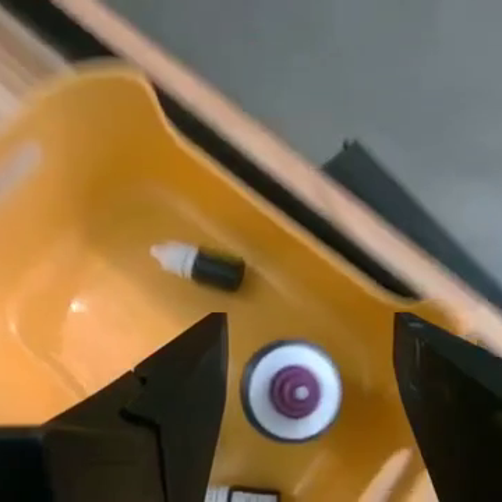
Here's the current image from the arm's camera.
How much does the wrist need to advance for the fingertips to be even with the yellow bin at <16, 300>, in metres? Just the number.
0.111
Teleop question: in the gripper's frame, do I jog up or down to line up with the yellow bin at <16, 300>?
down
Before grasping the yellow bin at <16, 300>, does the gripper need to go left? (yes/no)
Yes.
